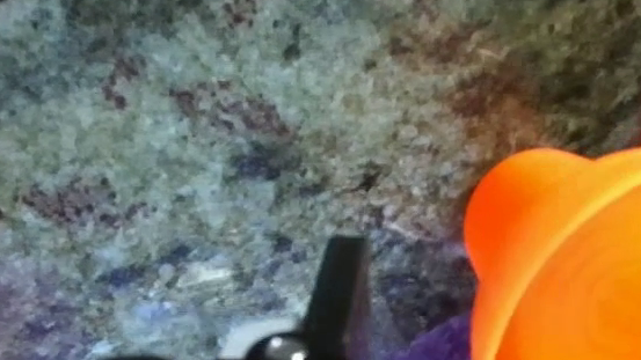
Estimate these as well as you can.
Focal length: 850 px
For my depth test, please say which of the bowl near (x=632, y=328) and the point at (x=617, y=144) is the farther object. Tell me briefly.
The point at (x=617, y=144) is the farther one.

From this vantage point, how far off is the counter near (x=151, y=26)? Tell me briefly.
It's 0.285 m away.

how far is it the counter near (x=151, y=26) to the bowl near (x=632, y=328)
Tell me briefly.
roughly 0.180 m

